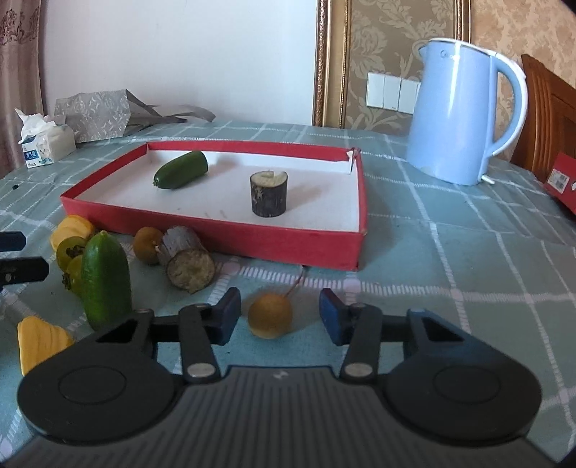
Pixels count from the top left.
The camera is 13.9 cm above the table.
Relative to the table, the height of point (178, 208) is 0.0 cm.
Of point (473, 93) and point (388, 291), point (388, 291) is lower.
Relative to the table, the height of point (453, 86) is 14.9 cm.
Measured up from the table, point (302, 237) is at 3.1 cm.
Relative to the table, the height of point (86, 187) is 2.4 cm.
